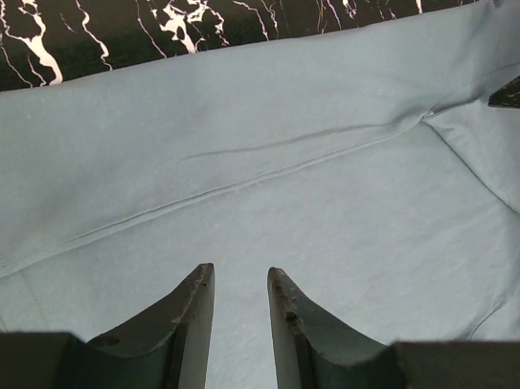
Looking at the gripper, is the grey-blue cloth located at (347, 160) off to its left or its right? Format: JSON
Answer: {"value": "right"}
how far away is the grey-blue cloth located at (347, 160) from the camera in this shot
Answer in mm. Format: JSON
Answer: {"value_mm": 353}
